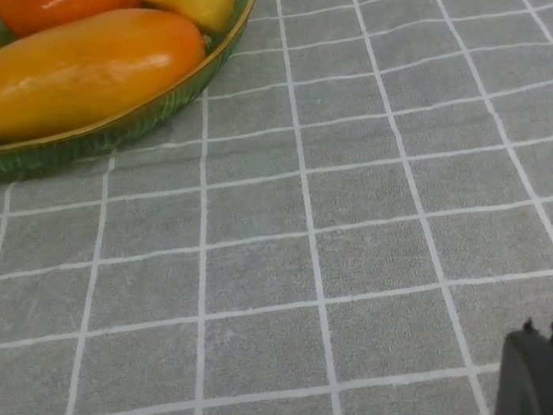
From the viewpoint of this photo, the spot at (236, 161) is 0.349 m away.
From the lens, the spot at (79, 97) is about 0.325 m away.
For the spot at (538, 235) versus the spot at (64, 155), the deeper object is the spot at (64, 155).
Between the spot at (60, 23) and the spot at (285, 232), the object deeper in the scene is the spot at (60, 23).
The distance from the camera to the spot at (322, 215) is 0.314 m.
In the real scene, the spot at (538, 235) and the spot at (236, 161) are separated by 0.143 m, point to point.
